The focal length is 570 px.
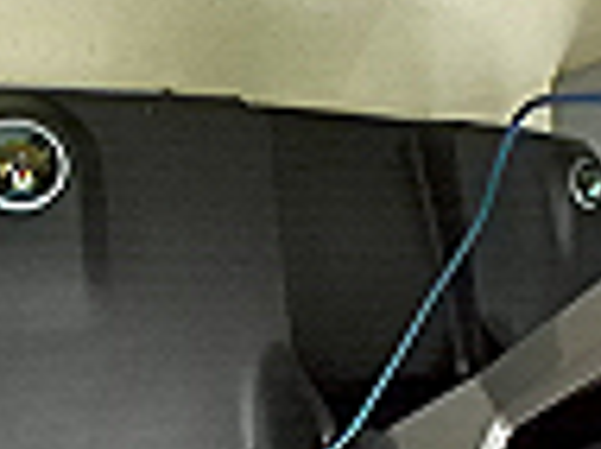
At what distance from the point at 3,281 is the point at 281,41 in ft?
1.781

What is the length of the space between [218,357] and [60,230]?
0.129 m

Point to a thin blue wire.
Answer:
(446, 281)

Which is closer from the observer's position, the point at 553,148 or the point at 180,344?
the point at 180,344

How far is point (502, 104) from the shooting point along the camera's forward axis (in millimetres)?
986

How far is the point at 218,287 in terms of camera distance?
0.393 metres

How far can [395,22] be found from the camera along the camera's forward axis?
0.880 m

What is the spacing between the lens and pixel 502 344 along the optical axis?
0.509 metres

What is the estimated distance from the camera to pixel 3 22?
61.1cm

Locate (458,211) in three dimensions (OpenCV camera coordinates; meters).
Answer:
(0.144, -0.011, 0.521)

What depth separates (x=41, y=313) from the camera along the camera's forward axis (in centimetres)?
34.9

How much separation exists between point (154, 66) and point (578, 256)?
521 mm

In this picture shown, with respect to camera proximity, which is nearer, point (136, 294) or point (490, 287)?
point (136, 294)

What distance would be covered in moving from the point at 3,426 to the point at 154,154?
0.619ft

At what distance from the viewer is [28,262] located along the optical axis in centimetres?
34.7

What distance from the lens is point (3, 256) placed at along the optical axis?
0.341m

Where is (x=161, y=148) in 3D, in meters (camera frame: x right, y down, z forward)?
(-0.093, -0.051, 0.388)

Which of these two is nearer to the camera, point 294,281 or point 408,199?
point 294,281
